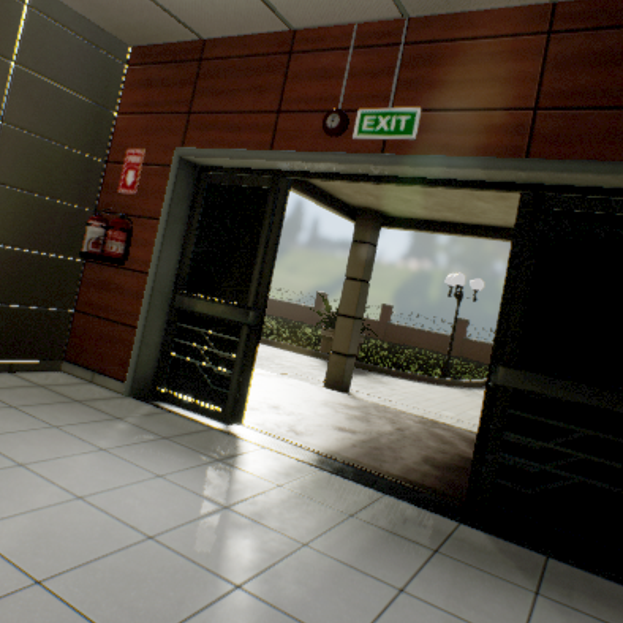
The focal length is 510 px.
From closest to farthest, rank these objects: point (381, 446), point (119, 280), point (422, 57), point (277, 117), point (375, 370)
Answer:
point (422, 57) → point (277, 117) → point (381, 446) → point (119, 280) → point (375, 370)

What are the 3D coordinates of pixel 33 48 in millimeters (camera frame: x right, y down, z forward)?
(-2346, -2255, 4350)

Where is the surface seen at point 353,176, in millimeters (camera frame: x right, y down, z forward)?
(343, -1077, 3926)

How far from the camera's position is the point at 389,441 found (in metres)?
4.65

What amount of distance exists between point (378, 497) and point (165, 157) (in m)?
3.46

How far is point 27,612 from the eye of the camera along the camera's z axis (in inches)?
69.3

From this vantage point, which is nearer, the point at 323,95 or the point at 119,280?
the point at 323,95

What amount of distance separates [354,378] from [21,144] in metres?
9.43

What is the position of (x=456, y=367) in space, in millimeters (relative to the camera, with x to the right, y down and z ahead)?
(5624, 2109, 19262)

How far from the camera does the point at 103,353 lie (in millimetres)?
4895

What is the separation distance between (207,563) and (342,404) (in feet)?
12.7

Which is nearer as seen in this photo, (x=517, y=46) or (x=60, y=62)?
(x=517, y=46)

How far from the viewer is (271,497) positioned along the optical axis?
9.85 feet

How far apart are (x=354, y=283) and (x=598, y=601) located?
7.95 meters

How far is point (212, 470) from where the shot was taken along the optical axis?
3.26 metres

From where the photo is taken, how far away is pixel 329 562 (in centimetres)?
239

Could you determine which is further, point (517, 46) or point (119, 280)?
point (119, 280)

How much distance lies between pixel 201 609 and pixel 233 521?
2.36 feet

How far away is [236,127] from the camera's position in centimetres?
429

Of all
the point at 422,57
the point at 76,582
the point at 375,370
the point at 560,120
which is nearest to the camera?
the point at 76,582

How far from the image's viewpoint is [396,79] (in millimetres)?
3536

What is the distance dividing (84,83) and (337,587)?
4.74 meters

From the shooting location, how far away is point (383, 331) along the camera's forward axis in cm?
2918
